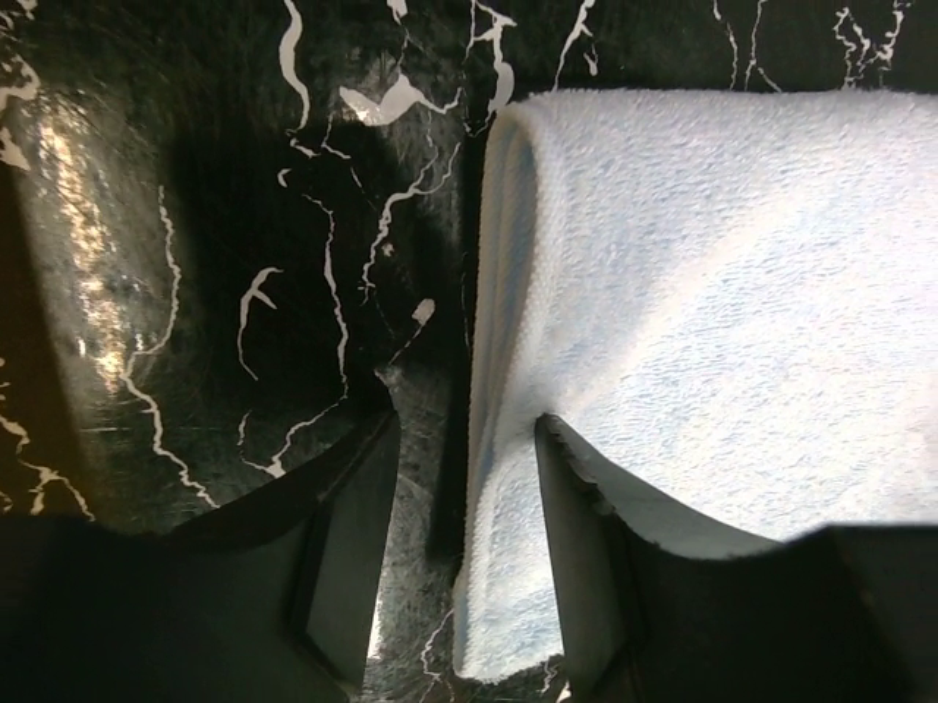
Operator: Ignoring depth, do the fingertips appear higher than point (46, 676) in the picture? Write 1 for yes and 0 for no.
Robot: 1
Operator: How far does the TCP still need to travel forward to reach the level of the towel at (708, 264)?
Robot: About 2.3 centimeters
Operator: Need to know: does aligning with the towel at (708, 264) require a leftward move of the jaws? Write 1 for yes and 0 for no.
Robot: 0
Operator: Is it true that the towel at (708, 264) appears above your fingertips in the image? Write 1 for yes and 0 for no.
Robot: 1
